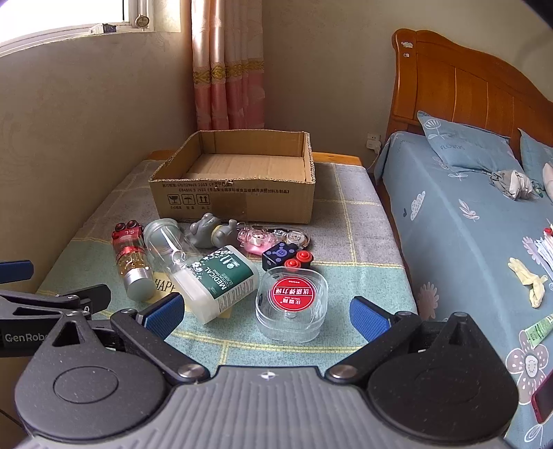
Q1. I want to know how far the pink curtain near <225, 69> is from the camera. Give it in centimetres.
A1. The pink curtain near <225, 69> sits about 72.2 centimetres away.

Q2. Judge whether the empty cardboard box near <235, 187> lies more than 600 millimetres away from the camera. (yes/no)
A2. no

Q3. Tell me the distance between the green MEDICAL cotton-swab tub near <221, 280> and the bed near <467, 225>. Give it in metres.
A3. Roughly 0.712 metres in a straight line.

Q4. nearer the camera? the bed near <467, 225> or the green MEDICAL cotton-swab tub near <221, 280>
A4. Going with the green MEDICAL cotton-swab tub.

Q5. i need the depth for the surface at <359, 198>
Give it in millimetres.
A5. The camera is 473 millimetres from the surface at <359, 198>.

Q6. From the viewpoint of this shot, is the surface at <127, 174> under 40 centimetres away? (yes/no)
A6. no

